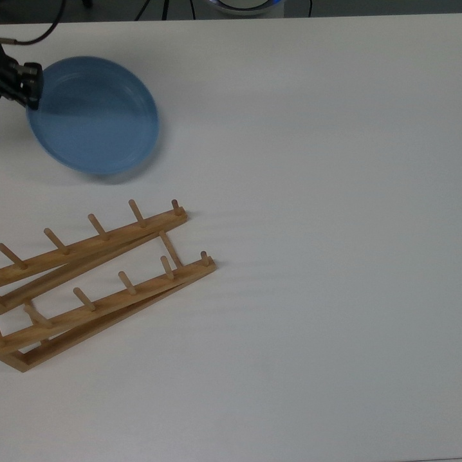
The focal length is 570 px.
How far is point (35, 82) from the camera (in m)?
0.80
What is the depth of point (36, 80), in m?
0.79
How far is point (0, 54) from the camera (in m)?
0.76
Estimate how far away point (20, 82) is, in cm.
82.5
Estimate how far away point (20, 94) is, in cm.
83.5
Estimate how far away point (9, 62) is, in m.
0.77
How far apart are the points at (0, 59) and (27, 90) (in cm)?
8.1
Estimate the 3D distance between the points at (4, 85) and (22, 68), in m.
0.04
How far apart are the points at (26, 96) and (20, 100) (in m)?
0.03
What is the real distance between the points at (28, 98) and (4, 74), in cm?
6.8
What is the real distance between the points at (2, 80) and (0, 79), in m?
0.004
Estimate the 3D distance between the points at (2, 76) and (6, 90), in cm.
4.8
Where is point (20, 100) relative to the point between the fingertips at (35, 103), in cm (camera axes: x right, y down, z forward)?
-0.9, 0.1, -3.0
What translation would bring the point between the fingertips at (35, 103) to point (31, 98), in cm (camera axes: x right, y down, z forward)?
0.8, 0.0, -3.3
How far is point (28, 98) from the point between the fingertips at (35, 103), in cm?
4.5
